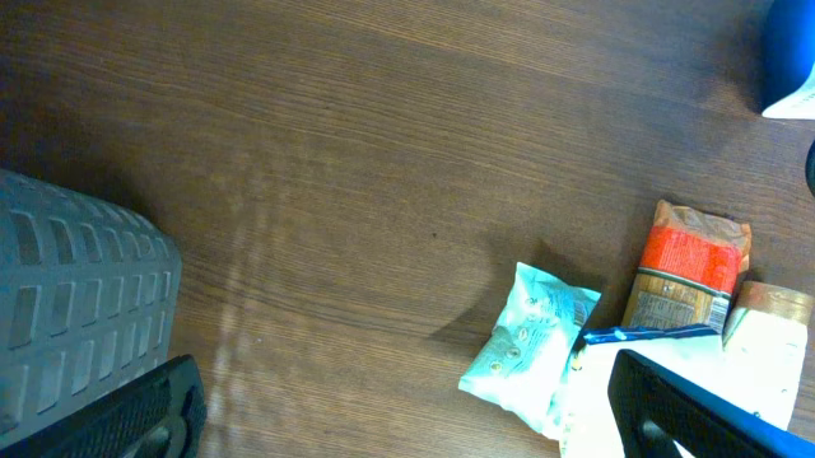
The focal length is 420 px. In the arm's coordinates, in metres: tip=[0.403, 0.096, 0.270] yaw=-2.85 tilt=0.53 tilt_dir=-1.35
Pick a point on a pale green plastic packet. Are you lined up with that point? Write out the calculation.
Pale green plastic packet: pixel (513, 374)
Spot straight below the gripper: (395, 289)
Offset right in the picture ≈ 0.096 m
Offset up in the picture ≈ -0.064 m
Picture right, in the arm's axes = (cos(yaw), sin(yaw)) = (cos(-2.85), sin(-2.85)) = (-0.958, -0.287)
Picture up, in the arm's axes = (-sin(yaw), cos(yaw)) = (0.287, -0.958)
Move = offset right × picture right + offset up × picture up = 0.096 × (-0.958, -0.287) + (-0.064) × (0.287, -0.958) = (-0.110, 0.034) m
New position = tip + move = (0.403, 0.096) + (-0.110, 0.034) = (0.293, 0.130) m
Length of the move = √((-0.110)² + 0.034²) = 0.115 m
Lined up (within 0.02 m)? 0.115 ≥ 0.02, so no
